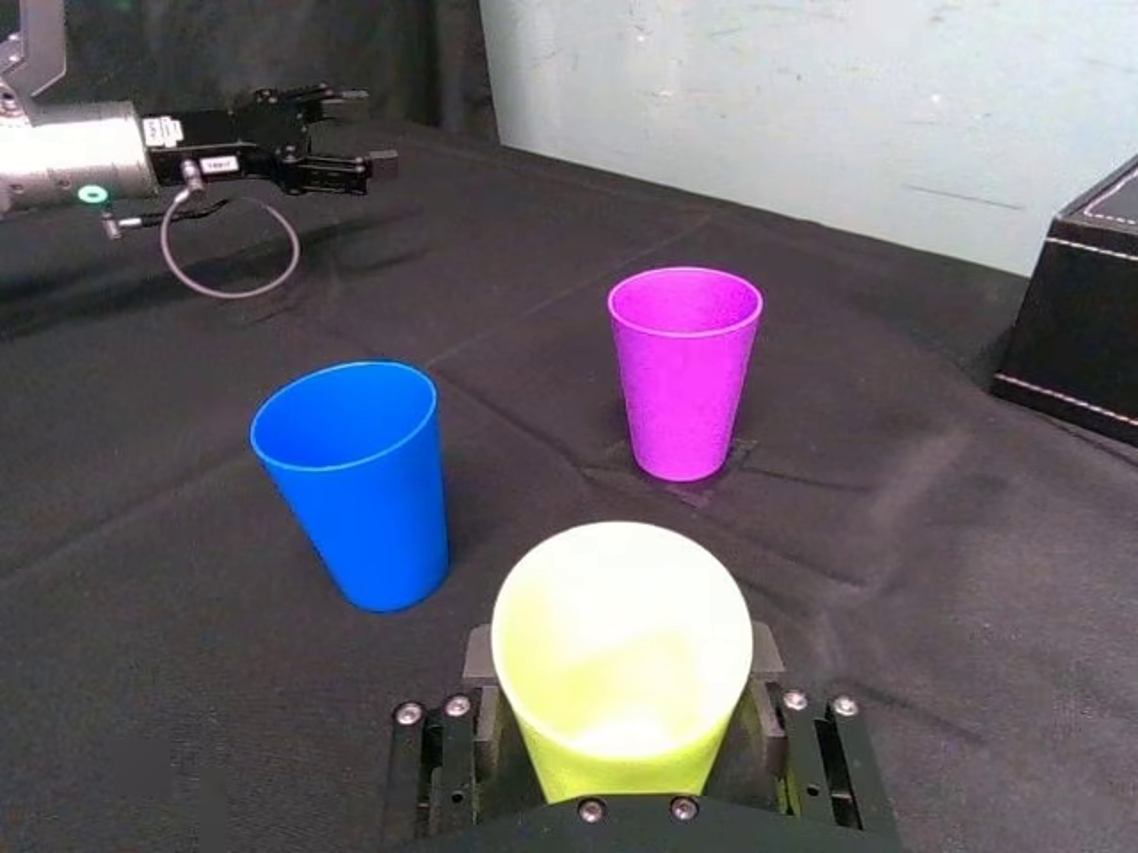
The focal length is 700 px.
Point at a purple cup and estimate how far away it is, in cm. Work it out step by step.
Location: (685, 320)
Edges: (685, 267), (685, 480)
Apparent span = 480 − 267 = 213 px
True span ≈ 9.7 cm
Distance from the camera = focal length × true span / apparent span = 700 × 9.7 / 213 = 31.9 cm
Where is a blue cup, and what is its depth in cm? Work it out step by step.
Location: (345, 439)
Edges: (340, 365), (357, 606)
Apparent span = √((357 − 340)² + (606 − 365)²) = 242 px
True span ≈ 9.3 cm
Distance from the camera = focal length × true span / apparent span = 700 × 9.3 / 242 = 26.9 cm
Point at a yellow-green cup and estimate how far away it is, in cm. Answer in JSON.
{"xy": [623, 626], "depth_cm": 18.5}
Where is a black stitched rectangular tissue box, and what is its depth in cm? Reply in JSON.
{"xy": [1069, 365], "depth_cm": 32.9}
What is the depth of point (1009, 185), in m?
0.68
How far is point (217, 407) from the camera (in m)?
0.40
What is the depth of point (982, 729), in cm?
22.1
